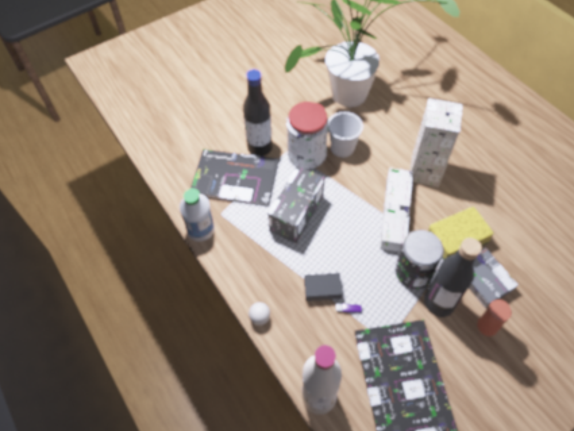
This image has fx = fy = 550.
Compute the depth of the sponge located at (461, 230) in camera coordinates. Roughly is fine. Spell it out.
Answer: one thousand ninety-two millimetres
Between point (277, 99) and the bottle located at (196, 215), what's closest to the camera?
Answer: the bottle located at (196, 215)
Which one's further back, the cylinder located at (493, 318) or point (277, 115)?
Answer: point (277, 115)
